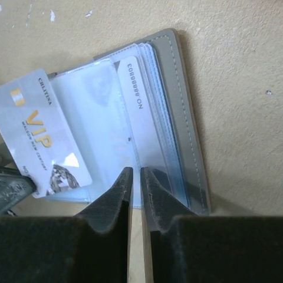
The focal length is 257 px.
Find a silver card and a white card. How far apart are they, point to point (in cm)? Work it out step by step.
Silver card: at (37, 141), depth ~ 18.0 cm
White card: at (139, 88), depth ~ 13.7 cm
Offset across the image ~ 7.7 cm
Depth offset = 18.0 - 13.7 = 4.3 cm
Straight-line distance = sqrt(offset across the image**2 + depth offset**2) = sqrt(7.7**2 + 4.3**2) = 8.8 cm
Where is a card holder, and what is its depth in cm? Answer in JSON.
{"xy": [182, 107], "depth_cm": 13.0}
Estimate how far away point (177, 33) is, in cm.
12.9
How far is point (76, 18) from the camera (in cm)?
16.6
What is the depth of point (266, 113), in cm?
11.5
